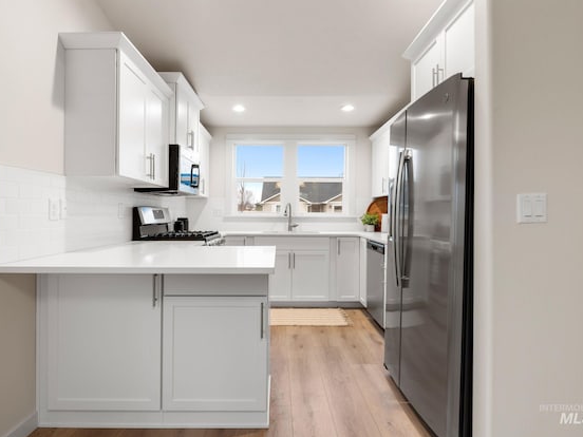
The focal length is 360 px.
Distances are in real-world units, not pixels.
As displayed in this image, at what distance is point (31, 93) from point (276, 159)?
350cm

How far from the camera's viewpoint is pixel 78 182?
219 centimetres

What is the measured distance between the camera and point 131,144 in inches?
88.2

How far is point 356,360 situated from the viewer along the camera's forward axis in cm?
278

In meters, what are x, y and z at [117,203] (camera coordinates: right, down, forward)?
(-1.36, -0.12, 2.79)

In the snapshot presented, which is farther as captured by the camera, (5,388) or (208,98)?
(208,98)

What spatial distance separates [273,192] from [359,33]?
2.73 meters

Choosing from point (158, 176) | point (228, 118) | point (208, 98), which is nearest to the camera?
point (158, 176)

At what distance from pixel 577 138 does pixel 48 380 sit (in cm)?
262

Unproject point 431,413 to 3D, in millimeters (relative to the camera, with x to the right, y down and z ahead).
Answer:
(679, 950, 1801)

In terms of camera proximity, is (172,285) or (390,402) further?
(390,402)

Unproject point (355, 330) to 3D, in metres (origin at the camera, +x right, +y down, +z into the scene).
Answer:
(0.61, 1.08, 3.50)

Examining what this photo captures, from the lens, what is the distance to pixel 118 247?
2.45 m

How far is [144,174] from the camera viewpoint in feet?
8.17

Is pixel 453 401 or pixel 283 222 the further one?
pixel 283 222

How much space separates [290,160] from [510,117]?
143 inches

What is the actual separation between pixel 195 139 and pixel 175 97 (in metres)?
0.68

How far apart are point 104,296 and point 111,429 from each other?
0.67 metres

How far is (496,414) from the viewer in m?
1.52

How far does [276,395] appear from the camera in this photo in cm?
219

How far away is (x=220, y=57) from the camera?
293 centimetres

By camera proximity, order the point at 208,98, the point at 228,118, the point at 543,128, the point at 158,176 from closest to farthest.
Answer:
the point at 543,128, the point at 158,176, the point at 208,98, the point at 228,118

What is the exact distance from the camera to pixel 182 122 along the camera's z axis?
3.24 m
